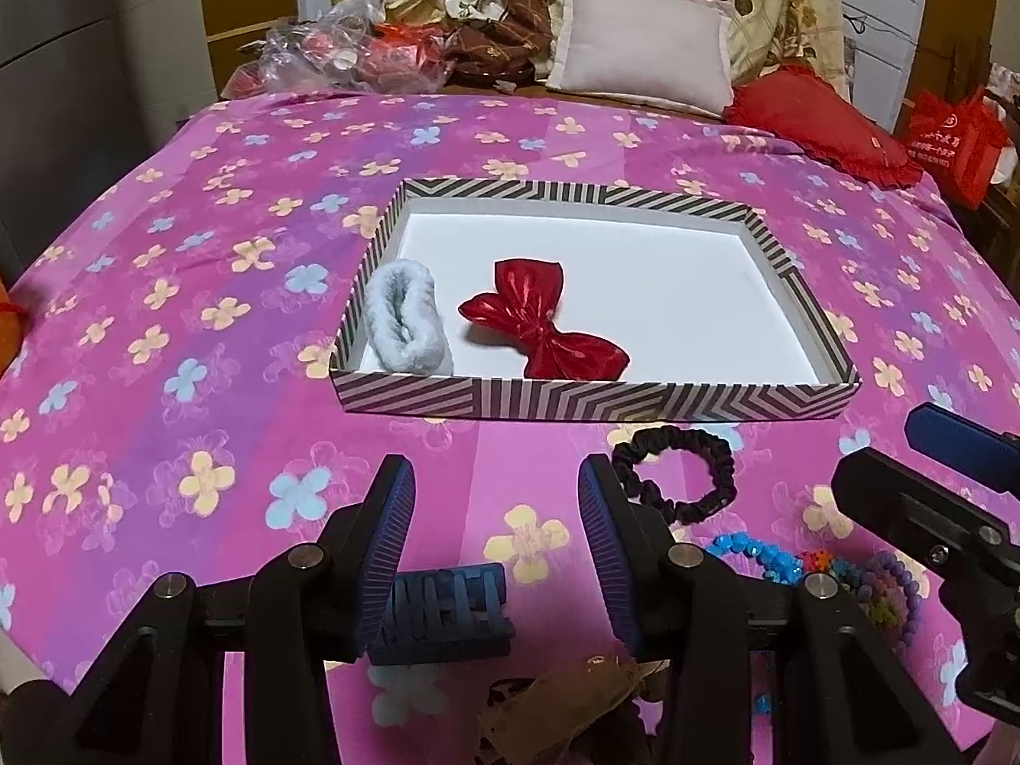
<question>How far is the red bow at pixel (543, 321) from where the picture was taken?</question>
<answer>Looks like 29.2 centimeters.</answer>
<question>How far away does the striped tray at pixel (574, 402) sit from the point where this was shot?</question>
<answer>24.7 centimeters or so.</answer>
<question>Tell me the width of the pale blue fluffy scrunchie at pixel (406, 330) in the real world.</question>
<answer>Close to 4.3 centimeters.</answer>
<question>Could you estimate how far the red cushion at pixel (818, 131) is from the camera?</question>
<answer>It's 64.2 centimeters away.</answer>
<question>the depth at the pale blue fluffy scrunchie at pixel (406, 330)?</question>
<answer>25.8 centimeters, roughly.</answer>
